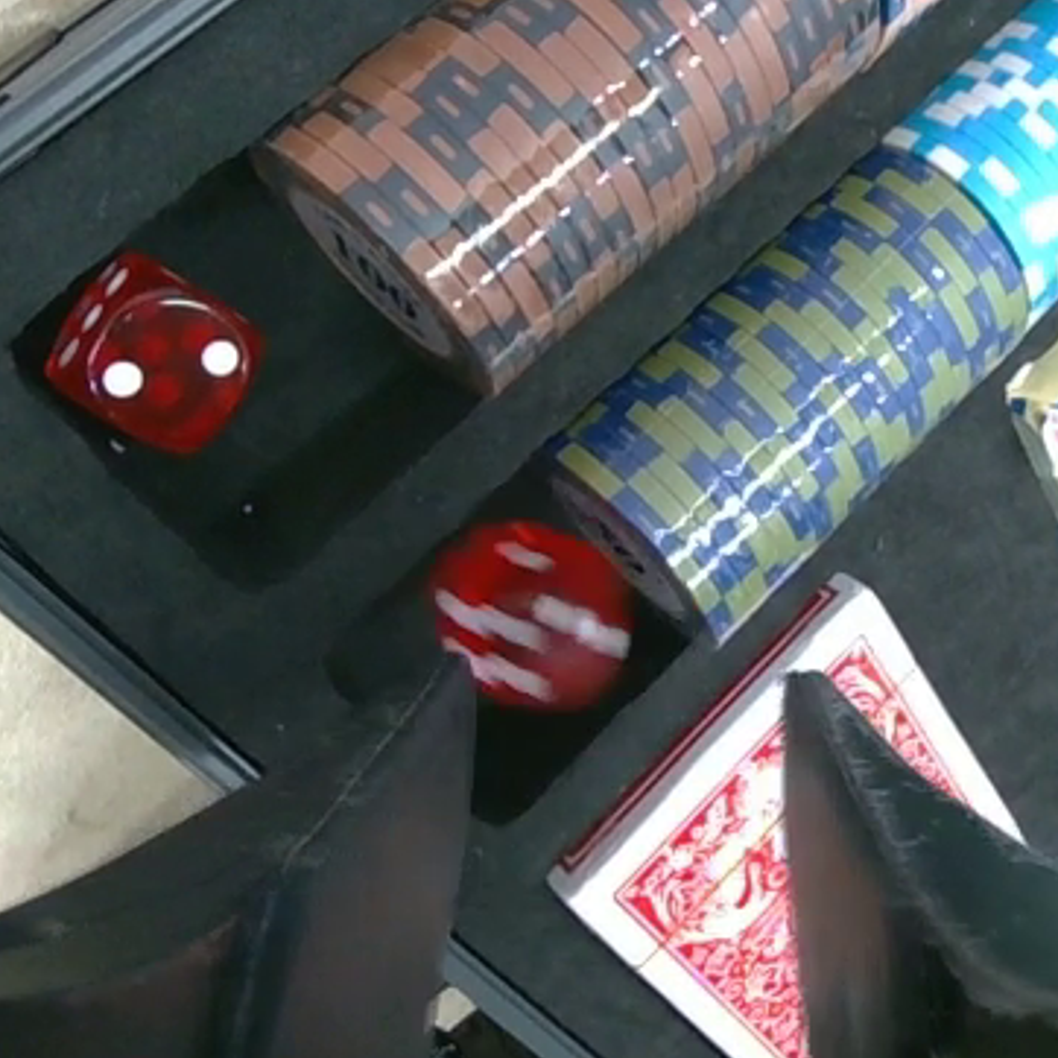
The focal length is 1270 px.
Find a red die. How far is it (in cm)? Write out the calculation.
Location: (156, 352)
Edges: (112, 424), (197, 291)
Span in the image = √((197 - 112)² + (424 - 291)²) = 158 px
Real span ≈ 1.7 cm
Distance from the camera = focal length · real span / span in the image = 1270 · 1.7 / 158 = 13.7 cm
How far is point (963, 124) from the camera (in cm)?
17.9
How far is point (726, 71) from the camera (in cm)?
14.5
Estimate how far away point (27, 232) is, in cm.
12.5
